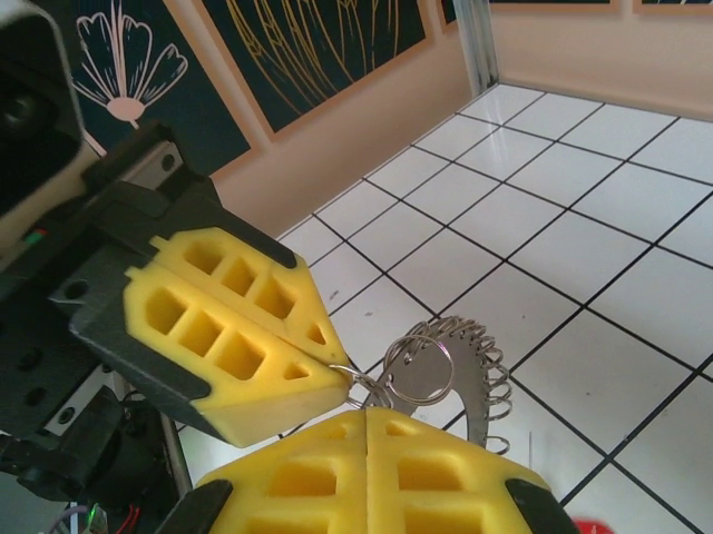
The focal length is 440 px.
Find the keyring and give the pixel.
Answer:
(446, 362)

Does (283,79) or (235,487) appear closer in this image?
(235,487)

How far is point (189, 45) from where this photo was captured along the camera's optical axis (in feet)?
1.882

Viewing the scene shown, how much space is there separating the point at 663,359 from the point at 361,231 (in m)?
0.378

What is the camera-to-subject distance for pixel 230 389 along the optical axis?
0.107 metres

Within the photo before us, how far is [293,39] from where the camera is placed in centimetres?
63.6

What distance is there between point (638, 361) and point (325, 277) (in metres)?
0.355

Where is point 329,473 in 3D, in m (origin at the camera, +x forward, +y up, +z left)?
(0.070, -0.032, 0.004)

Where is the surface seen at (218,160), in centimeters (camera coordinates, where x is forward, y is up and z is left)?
(65.8, 16.7, 20.6)

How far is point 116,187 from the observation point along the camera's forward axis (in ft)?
0.430

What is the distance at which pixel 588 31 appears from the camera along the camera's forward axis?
61.5cm

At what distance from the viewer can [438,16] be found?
0.730 metres

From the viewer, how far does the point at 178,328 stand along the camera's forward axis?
0.111m

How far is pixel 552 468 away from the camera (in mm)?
329

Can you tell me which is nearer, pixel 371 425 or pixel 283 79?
pixel 371 425

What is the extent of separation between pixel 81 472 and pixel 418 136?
0.697 metres

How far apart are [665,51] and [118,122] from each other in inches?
27.76

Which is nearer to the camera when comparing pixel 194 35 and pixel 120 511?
pixel 120 511
